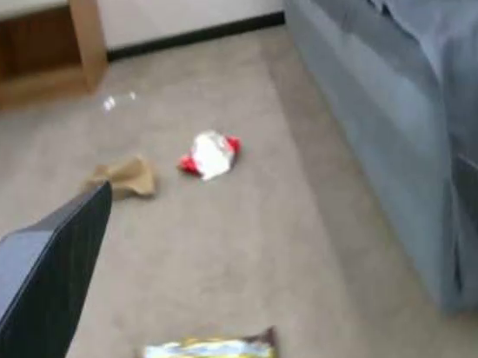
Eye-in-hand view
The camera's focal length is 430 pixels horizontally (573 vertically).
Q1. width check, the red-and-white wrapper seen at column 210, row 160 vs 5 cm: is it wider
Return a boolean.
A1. true

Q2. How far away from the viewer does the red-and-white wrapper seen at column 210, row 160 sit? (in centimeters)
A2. 103.2 cm

